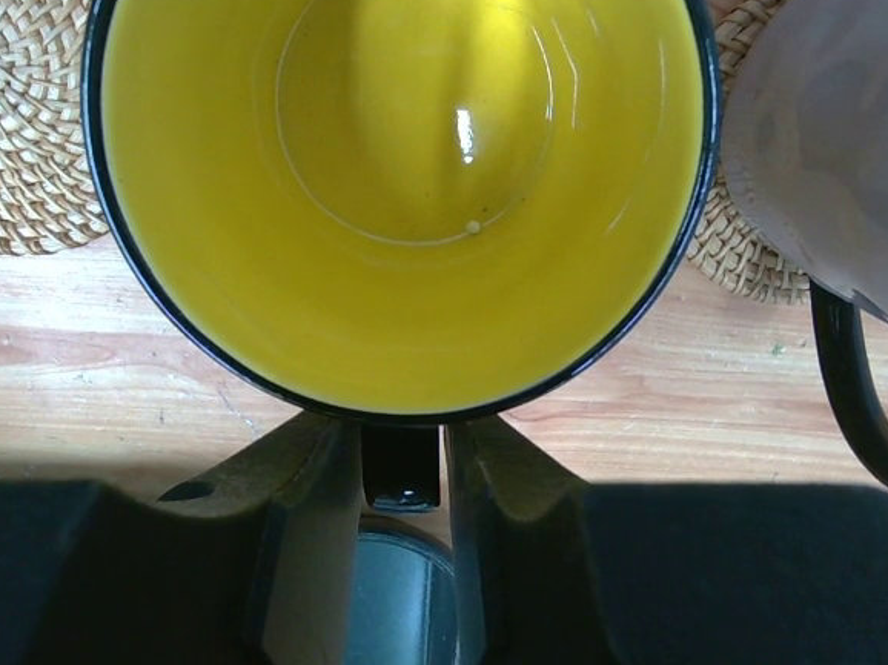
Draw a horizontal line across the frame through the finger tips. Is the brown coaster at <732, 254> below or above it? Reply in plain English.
In the frame, the brown coaster at <732, 254> is above the finger tips.

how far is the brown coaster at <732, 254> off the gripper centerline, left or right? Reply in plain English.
Estimate: 9.8 centimeters to the right.

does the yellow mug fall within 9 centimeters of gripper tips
yes

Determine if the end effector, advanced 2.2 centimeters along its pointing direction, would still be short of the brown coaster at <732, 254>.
yes

